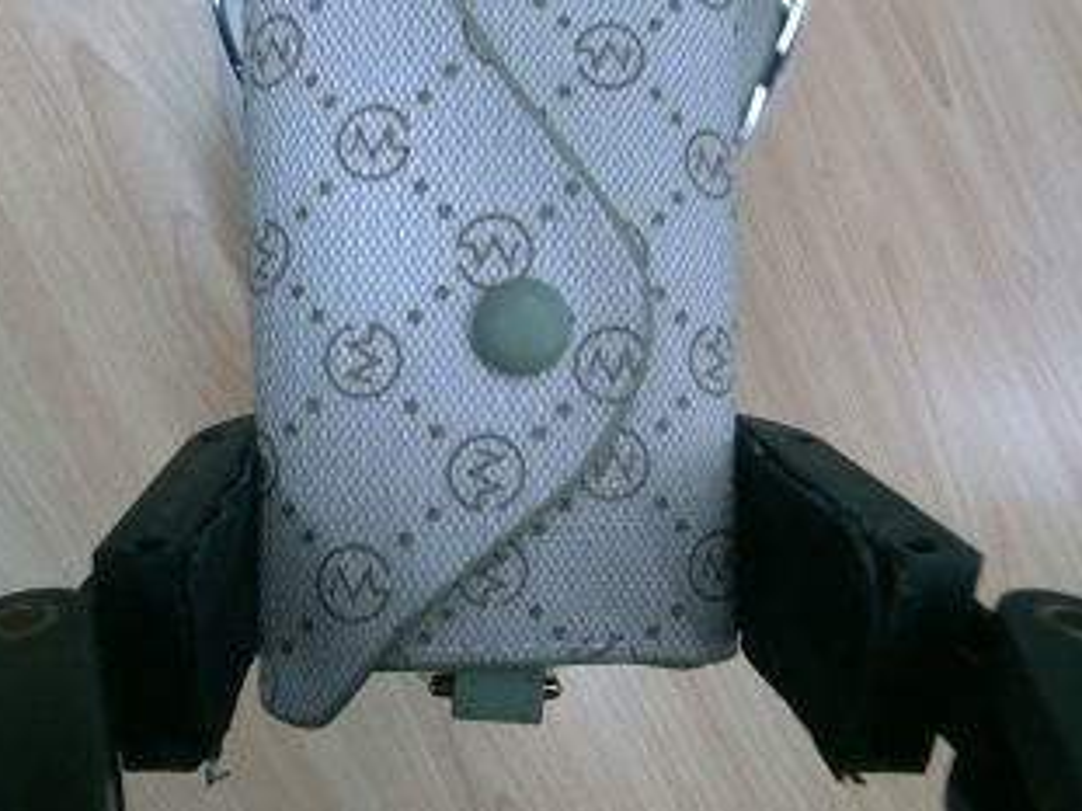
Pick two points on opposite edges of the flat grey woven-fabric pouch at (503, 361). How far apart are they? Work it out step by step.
True size ≈ 5.4 cm
Edges: (259, 361), (732, 361)
Size in the image = 732 - 259 = 473 px
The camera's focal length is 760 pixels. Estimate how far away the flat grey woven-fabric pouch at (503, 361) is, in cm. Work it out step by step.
Depth = focal length × true size / size in the image = 760 × 5.4 / 473 = 8.7 cm
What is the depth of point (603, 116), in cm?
8.3
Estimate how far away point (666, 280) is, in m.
0.084
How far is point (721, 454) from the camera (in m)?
0.088
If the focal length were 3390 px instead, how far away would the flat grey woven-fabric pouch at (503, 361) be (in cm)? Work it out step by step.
Depth = focal length × true size / size in the image = 3390 × 5.4 / 473 = 38.7 cm
